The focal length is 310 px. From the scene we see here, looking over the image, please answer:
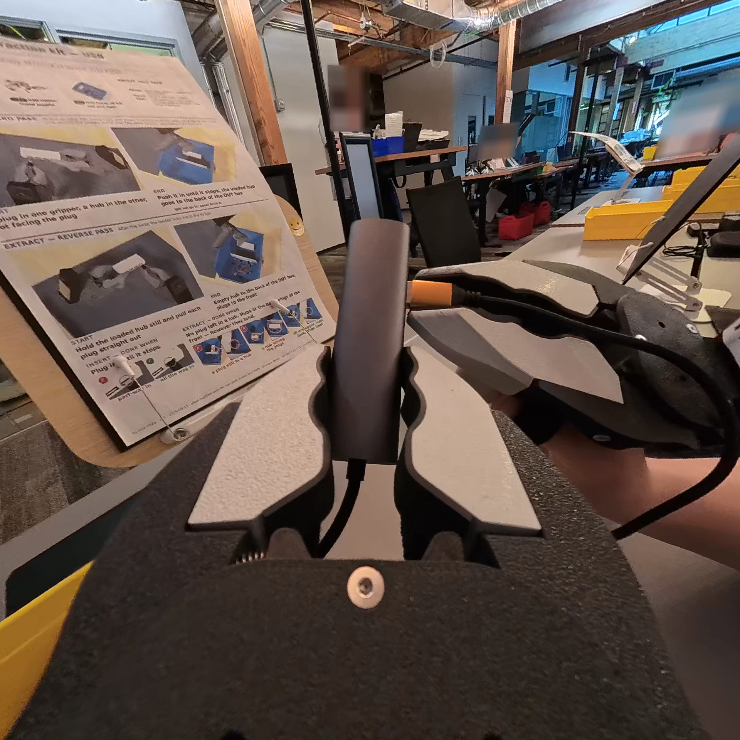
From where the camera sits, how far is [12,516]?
1.402m

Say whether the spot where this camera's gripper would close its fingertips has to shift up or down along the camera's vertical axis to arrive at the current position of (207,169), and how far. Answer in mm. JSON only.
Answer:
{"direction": "up", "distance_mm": 234}

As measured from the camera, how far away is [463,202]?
5.106 ft

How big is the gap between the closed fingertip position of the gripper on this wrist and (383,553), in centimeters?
27.4

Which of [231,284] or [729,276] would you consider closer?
[231,284]

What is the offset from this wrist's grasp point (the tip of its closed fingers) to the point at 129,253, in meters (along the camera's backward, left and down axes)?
(-0.170, 0.243, -0.109)

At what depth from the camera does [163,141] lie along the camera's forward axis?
1.172 feet

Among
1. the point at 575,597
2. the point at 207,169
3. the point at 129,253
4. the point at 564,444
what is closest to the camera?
the point at 575,597

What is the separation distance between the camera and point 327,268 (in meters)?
4.544

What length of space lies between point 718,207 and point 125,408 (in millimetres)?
2184

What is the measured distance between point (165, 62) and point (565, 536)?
2.068ft

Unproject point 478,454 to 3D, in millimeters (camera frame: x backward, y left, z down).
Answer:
(-78, -27, 21)

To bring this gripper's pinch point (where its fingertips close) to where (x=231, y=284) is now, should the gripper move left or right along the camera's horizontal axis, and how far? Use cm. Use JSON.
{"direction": "left", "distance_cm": 16.6}

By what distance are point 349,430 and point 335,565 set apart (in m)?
0.062

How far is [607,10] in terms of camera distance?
4108 mm

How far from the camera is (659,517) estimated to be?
0.156 m

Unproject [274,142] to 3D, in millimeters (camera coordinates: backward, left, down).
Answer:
(-2599, 802, -1902)

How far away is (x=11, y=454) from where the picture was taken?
5.942 ft

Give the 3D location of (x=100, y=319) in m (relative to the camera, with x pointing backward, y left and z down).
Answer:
(-0.298, 0.258, -0.049)

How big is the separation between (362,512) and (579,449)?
274 millimetres

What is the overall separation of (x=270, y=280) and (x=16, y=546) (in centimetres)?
47.0

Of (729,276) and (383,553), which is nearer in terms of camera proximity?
(383,553)

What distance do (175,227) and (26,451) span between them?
7.865 feet

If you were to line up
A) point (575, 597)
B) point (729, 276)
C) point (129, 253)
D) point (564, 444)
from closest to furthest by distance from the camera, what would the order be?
point (575, 597) → point (564, 444) → point (129, 253) → point (729, 276)

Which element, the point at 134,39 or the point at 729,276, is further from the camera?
the point at 134,39

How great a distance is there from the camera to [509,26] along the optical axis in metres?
4.429

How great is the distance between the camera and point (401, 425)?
457 millimetres
